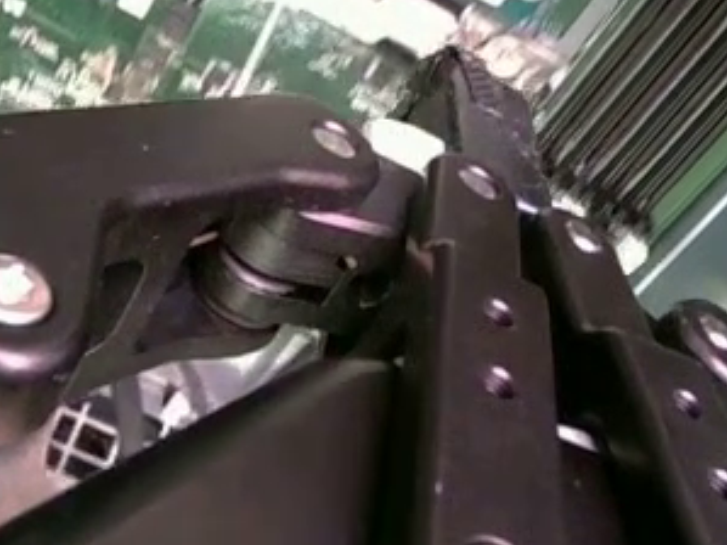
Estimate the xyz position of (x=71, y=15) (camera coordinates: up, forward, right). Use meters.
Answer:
(0.063, 0.234, -0.072)

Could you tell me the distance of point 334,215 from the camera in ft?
0.372

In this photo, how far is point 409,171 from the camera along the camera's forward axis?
131 millimetres

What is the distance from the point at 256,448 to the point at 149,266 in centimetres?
3.1

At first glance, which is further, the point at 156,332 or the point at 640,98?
the point at 640,98

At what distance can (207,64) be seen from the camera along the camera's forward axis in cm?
24.0

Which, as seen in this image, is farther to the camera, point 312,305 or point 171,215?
point 312,305

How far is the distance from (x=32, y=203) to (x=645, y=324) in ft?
0.245

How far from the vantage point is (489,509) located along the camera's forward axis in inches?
2.81

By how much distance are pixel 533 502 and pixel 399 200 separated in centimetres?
5.6

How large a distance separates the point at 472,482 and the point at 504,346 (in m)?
0.022

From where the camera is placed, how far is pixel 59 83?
0.807 ft

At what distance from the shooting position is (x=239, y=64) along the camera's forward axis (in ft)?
0.784

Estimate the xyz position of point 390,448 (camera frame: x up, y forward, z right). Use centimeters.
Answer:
(-1.5, 8.3, 0.2)

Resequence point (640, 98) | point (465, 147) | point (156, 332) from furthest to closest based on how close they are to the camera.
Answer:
point (640, 98) > point (465, 147) > point (156, 332)

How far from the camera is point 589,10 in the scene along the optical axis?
222 millimetres

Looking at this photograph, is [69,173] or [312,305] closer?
[69,173]

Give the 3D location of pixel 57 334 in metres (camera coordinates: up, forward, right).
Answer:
(-0.004, 0.072, -0.023)

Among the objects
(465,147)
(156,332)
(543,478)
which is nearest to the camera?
(543,478)

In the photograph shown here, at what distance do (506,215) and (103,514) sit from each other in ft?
0.223

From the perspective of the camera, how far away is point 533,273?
0.408 feet

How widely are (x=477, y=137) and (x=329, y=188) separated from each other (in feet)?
0.139

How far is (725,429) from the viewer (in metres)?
0.097
